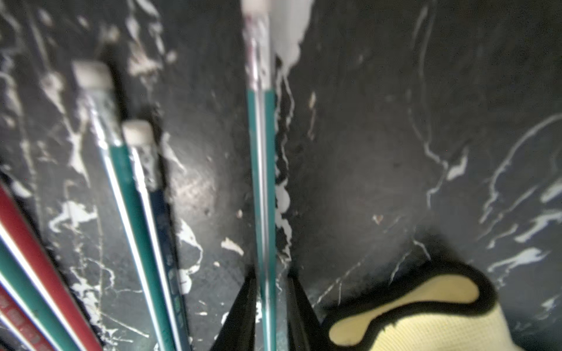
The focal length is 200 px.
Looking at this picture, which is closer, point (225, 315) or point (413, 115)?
point (413, 115)

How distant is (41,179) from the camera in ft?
0.208

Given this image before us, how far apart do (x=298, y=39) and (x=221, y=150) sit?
0.114ft

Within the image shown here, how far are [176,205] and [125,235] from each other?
25mm

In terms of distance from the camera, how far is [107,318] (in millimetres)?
102

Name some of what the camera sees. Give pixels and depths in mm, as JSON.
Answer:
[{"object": "yellow glove", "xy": [426, 319], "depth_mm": 83}, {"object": "green pencil", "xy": [262, 167], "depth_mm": 61}]

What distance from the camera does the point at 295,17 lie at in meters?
0.046

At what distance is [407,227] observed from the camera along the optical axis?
0.077 metres

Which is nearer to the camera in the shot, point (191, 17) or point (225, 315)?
point (191, 17)

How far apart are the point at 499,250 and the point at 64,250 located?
180 millimetres

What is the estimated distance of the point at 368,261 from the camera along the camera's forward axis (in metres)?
0.085

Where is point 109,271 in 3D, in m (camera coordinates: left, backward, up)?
(0.071, -0.085, -0.037)

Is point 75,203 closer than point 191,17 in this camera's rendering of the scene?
No

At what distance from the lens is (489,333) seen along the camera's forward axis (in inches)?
3.41

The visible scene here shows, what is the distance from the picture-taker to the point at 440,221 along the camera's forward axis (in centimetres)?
7.6

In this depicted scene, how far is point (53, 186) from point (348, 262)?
0.368 feet

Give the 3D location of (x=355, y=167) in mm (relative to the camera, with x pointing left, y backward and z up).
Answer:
(-27, -64, 3)

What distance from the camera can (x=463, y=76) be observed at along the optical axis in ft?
0.171
